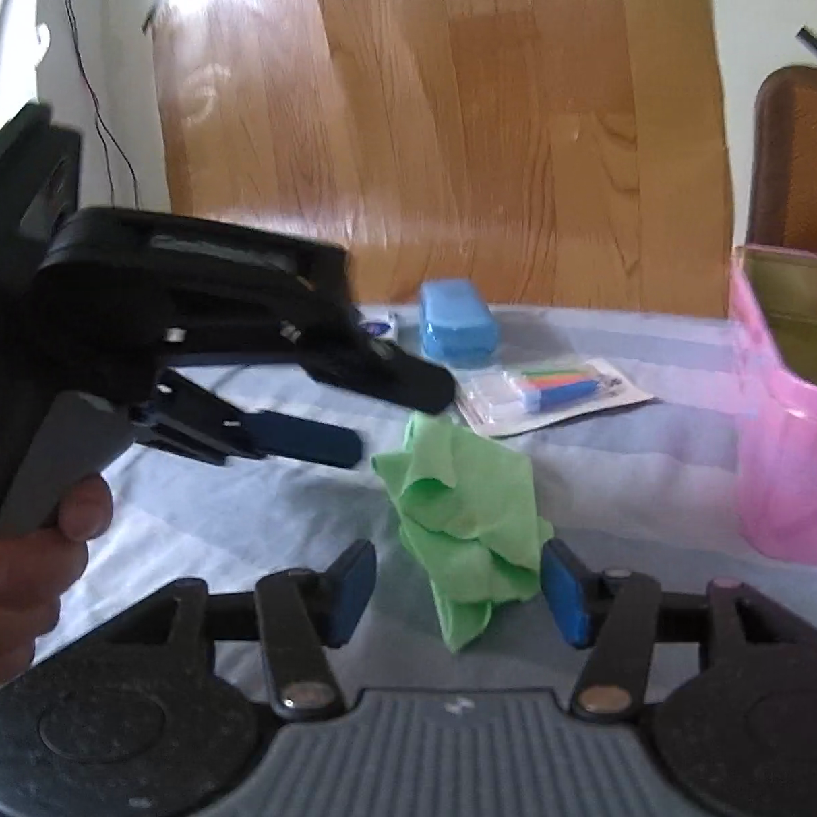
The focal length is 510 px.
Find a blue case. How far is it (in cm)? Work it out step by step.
Pixel: (458, 323)
Opposite edges: (420, 323), (495, 321)
Size in pixels = √((495 - 420)² + (323 - 321)²) = 75 px
Actual size ≈ 5.2 cm
Depth = focal length × actual size / size in pixels = 510 × 5.2 / 75 = 35.4 cm
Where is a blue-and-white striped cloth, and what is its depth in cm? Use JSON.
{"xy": [637, 488], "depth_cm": 20.9}
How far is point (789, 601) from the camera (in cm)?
14.3
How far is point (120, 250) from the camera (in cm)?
9.2
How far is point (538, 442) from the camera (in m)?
0.251
